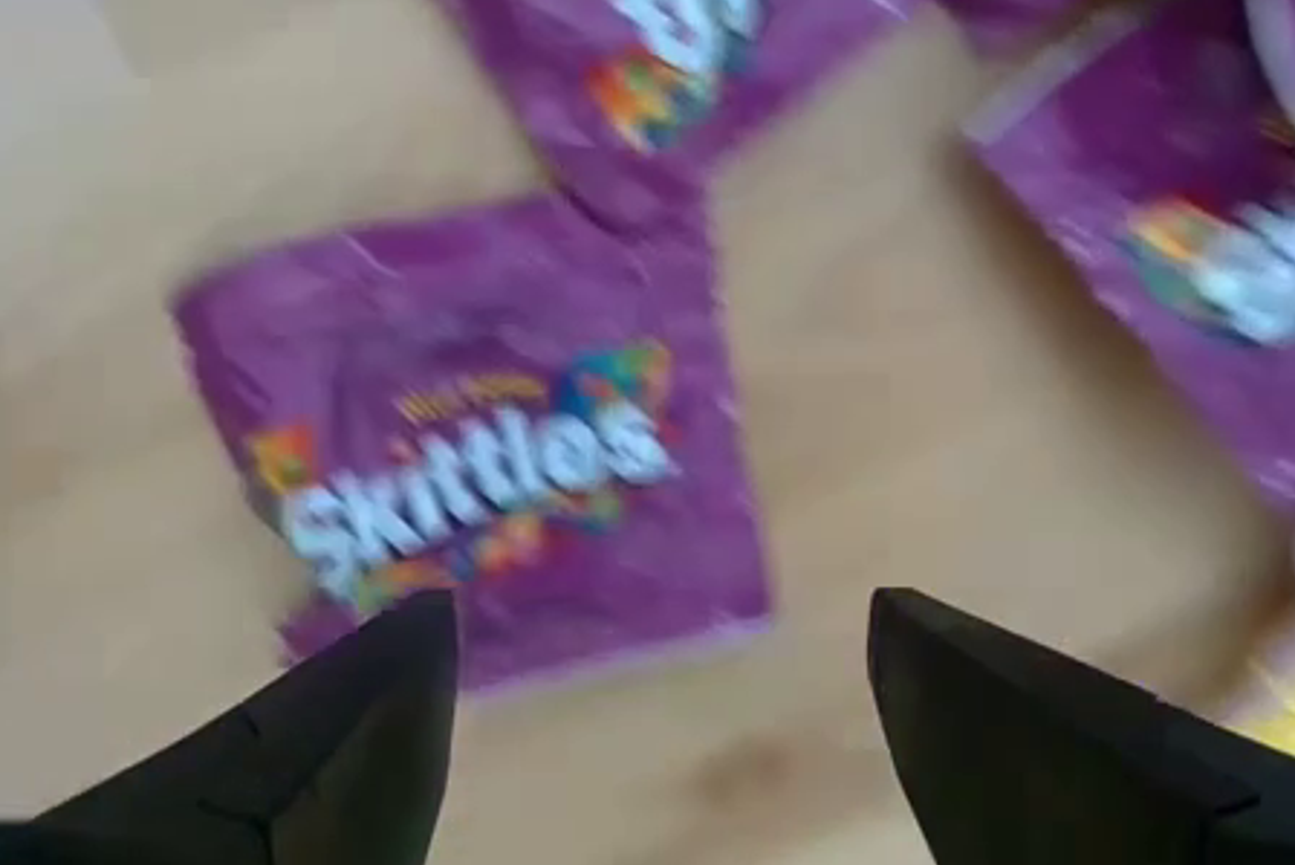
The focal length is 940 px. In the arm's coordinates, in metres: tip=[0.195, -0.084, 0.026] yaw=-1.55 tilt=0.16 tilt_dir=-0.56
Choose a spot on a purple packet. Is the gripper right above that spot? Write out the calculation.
Purple packet: pixel (481, 461)
Spot straight below the gripper: (623, 549)
Offset right in the image ≈ -0.021 m
Offset up in the image ≈ 0.014 m
Image right, in the arm's axes = (cos(yaw), sin(yaw)) = (cos(-1.55), sin(-1.55)) = (0.021, -1.000)
Image up, in the arm's axes = (-sin(yaw), cos(yaw)) = (1.000, 0.021)
Move = offset right × image right + offset up × image up = -0.021 × (0.021, -1.000) + 0.014 × (1.000, 0.021) = (0.014, 0.021) m
New position = tip + move = (0.195, -0.084) + (0.014, 0.021) = (0.209, -0.063) m
Distance to move = √(0.014² + 0.021²) = 0.025 m
Lined up (within 0.02 m)? 0.025 ≥ 0.02, so no
